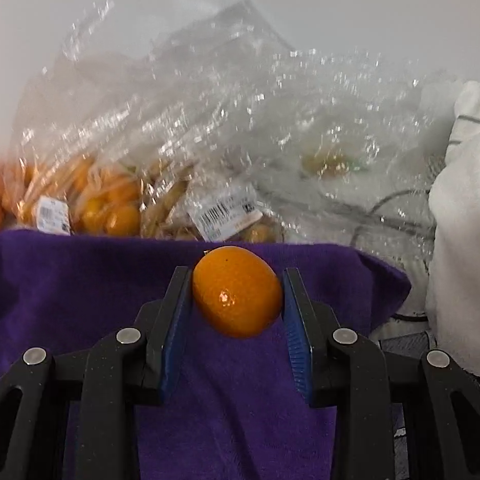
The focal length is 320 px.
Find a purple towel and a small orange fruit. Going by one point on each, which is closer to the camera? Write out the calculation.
Purple towel: pixel (234, 442), depth: about 15.1 cm
Small orange fruit: pixel (237, 292), depth: about 10.1 cm
Depths: 10.1 < 15.1
Closer: small orange fruit
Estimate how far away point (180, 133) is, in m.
0.28
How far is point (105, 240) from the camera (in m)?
0.24
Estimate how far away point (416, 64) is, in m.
0.27
